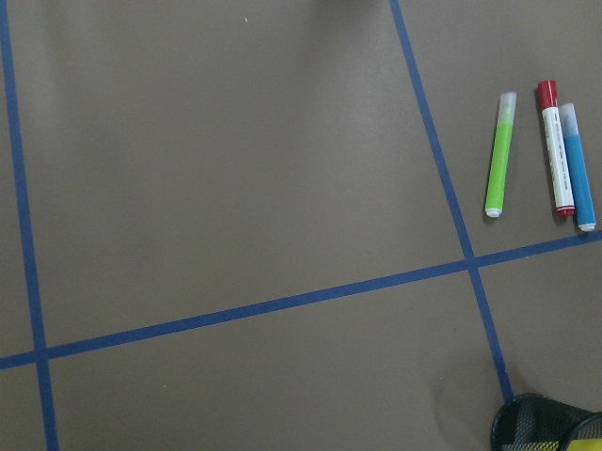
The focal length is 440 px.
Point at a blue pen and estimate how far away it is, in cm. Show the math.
Pixel: (584, 206)
Endpoints: (566, 104), (588, 231)
Span in pixels = √((588 - 566)² + (231 - 104)²) = 129 px
True span ≈ 13.5 cm
Distance from the camera = focal length · true span / span in pixels = 440 · 13.5 / 129 = 46.0 cm
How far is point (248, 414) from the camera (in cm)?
38.3
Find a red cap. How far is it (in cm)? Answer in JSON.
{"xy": [546, 88], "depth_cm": 45.5}
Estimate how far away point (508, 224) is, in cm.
43.4
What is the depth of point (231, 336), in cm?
39.4
